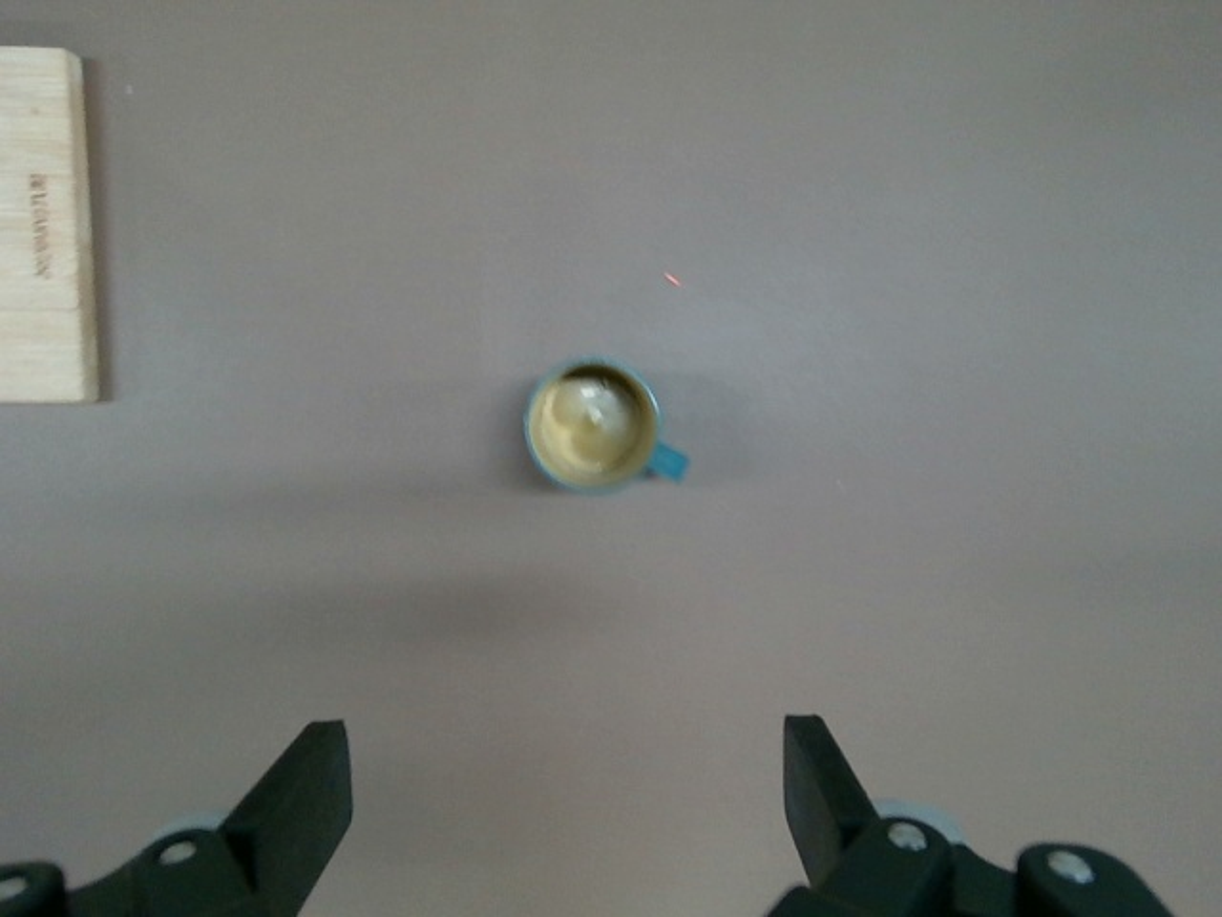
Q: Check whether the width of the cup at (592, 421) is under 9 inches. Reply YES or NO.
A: YES
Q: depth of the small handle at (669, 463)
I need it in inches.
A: 20.8 inches
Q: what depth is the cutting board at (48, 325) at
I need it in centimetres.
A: 51.1 centimetres
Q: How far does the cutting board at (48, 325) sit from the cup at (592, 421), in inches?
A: 15.2 inches
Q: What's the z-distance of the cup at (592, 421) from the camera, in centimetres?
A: 53.6 centimetres
